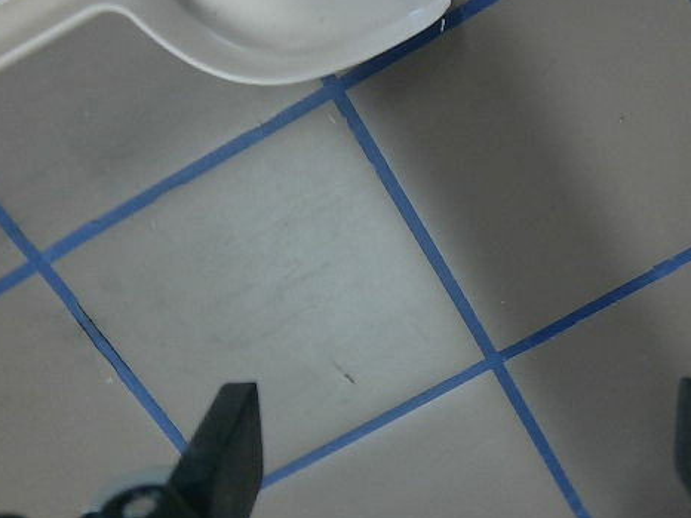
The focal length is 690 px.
L/R of the white handle w.r.t. gripper: left
Hand cam up/down from the gripper's centerline for the white handle: up
